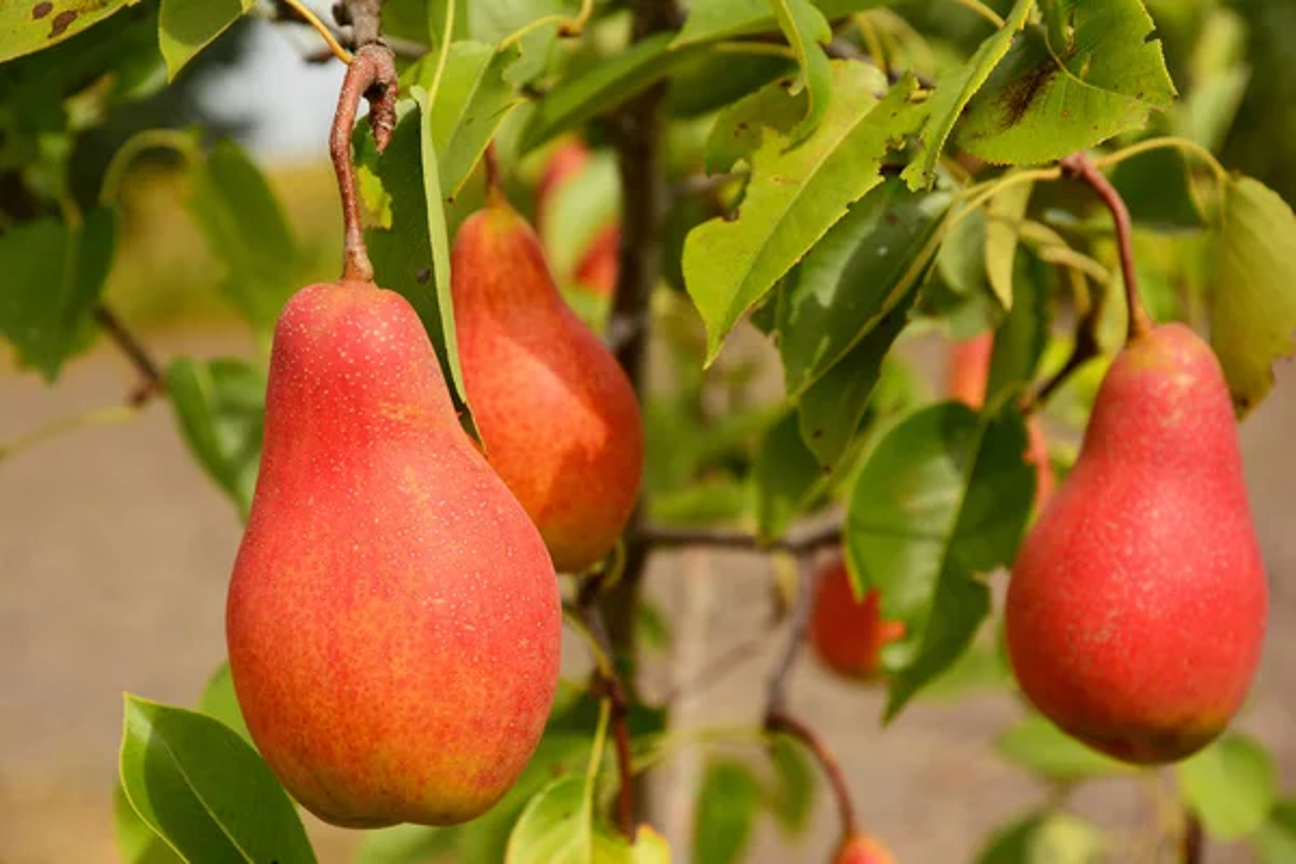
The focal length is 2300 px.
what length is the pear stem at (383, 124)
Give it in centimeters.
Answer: That's around 4.3 cm.
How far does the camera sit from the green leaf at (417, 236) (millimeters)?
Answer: The green leaf at (417, 236) sits about 435 mm away.
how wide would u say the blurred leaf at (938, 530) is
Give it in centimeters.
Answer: I'd estimate 4.4 cm.
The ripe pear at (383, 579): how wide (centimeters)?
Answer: About 5.8 cm.
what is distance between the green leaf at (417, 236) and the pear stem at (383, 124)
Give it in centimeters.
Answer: approx 2.4 cm
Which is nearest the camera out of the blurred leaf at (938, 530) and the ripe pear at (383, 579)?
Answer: Should be the ripe pear.
